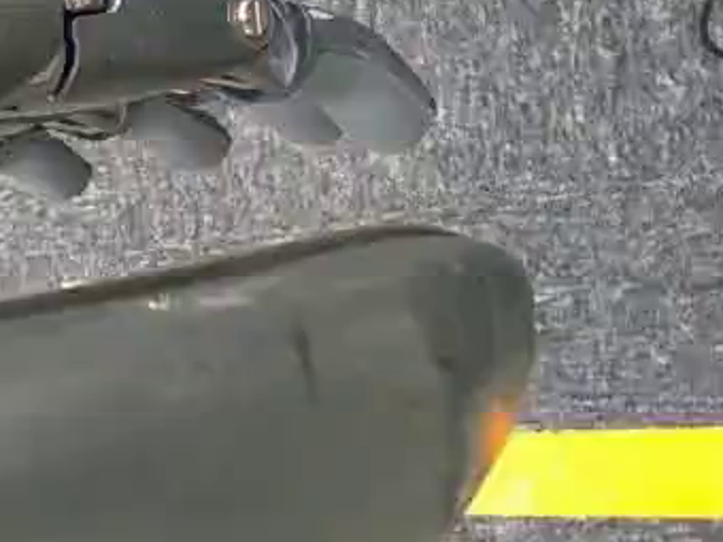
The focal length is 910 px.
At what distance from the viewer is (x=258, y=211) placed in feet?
2.259

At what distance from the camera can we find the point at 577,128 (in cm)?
59.6

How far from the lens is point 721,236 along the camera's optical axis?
22.48 inches

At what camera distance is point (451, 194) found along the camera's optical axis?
0.629m

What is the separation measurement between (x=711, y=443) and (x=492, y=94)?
252 millimetres

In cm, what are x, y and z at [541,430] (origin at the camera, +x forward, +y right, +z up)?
(61.9, 11.4, -10.5)

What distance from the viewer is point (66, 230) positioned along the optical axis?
30.16 inches

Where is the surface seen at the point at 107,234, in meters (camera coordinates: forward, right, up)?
(0.749, -0.214, 0.031)

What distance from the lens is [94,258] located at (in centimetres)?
75.7

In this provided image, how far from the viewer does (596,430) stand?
23.82 inches

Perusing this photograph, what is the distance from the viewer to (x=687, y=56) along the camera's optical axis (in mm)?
572

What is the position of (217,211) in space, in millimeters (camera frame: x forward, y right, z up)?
(703, -112, 46)

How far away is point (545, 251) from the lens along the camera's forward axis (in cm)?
60.9
